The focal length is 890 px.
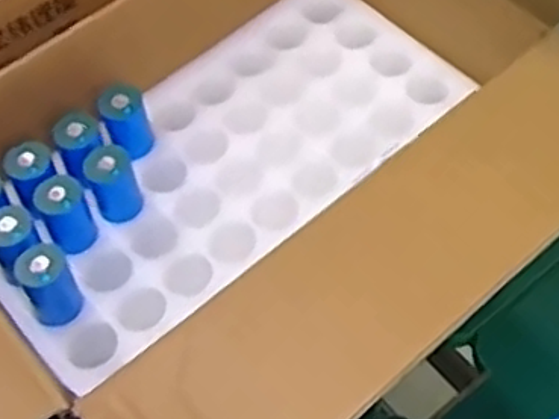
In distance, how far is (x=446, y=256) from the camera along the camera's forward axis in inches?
22.59

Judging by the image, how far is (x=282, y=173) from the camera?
32.45 inches

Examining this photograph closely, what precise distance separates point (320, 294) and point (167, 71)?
375 millimetres

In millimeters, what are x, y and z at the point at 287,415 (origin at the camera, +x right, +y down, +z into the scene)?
(5, 121, 530)

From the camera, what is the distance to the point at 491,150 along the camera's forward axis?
62.6 centimetres

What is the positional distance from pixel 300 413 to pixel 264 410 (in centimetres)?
2.3

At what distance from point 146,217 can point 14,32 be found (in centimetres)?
21.8

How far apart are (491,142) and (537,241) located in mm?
91

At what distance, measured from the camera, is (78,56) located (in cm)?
77.9

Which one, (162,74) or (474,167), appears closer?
(474,167)

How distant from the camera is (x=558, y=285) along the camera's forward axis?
85.2 cm

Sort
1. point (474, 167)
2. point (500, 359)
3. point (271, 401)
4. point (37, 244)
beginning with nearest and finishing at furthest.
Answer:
point (271, 401)
point (474, 167)
point (37, 244)
point (500, 359)

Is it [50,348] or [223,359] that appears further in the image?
[50,348]

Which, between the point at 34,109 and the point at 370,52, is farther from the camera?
the point at 370,52

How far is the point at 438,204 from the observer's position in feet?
1.989

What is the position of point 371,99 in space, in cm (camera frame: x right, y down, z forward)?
(8.9, -10.6, 85.4)

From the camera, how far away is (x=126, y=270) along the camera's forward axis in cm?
77.2

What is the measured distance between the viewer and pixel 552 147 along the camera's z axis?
61.2 centimetres

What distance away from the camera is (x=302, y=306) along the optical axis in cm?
58.0

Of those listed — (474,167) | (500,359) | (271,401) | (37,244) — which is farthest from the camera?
(500,359)

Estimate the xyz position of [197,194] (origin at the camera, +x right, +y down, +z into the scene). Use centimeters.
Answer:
(-7.4, -1.4, 81.3)

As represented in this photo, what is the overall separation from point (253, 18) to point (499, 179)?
0.391 meters

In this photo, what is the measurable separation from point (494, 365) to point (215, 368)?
340 millimetres
